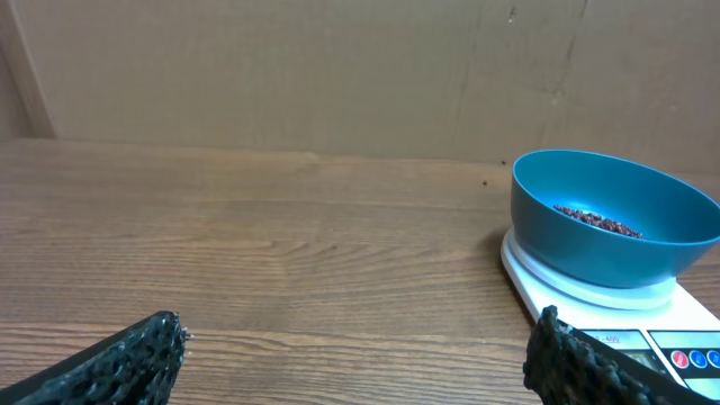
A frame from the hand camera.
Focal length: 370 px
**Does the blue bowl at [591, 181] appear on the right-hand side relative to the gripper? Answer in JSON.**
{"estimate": true}

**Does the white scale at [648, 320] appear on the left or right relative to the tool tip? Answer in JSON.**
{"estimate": "right"}

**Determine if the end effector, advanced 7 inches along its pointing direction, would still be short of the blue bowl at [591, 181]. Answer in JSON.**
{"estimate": true}

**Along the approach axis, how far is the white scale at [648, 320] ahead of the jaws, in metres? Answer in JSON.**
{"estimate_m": 0.154}

